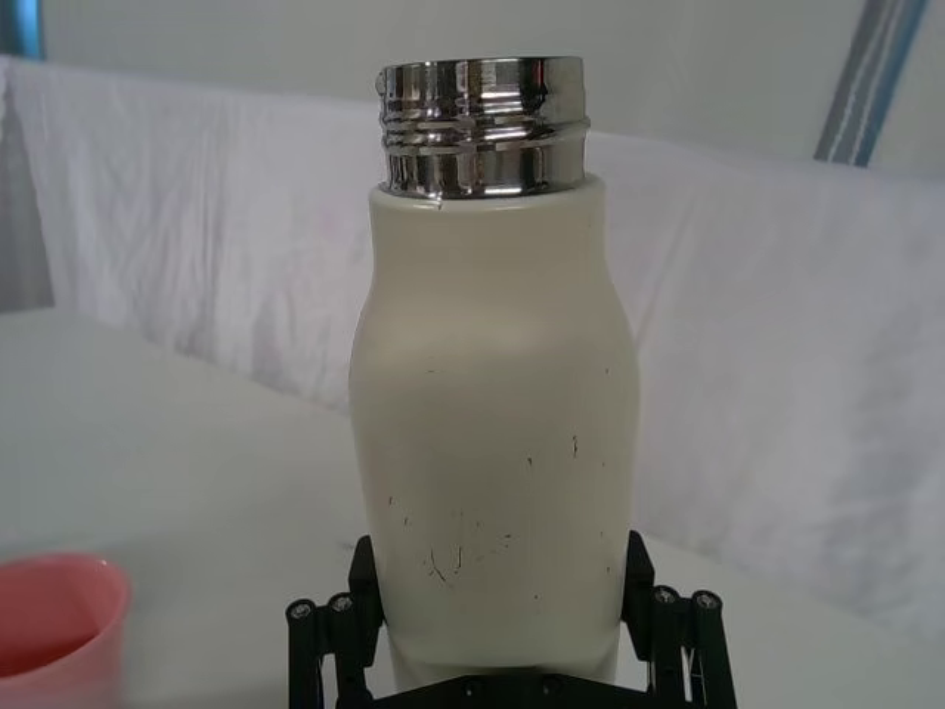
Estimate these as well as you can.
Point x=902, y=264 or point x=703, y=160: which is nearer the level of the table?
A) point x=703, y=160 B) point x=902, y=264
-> B) point x=902, y=264
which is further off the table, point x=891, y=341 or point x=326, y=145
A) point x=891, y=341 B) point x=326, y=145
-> B) point x=326, y=145
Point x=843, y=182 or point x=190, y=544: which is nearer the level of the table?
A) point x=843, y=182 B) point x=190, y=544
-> B) point x=190, y=544
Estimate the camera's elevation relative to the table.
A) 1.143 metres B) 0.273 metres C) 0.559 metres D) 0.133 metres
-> B) 0.273 metres
